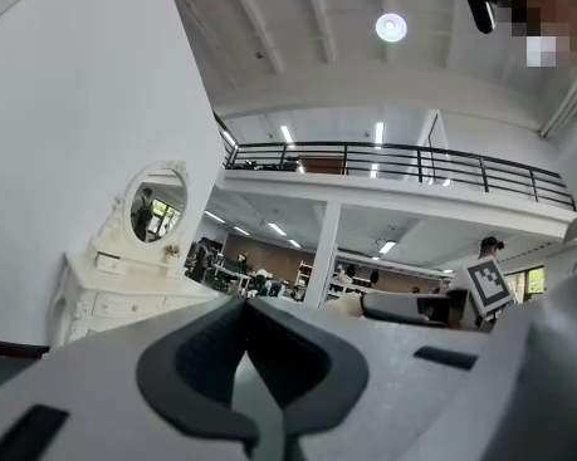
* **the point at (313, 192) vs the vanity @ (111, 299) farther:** The point at (313, 192)
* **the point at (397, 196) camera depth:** 3.2 metres
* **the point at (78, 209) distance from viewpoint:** 0.6 metres
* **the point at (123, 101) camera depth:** 0.7 metres
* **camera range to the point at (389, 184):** 3.2 metres
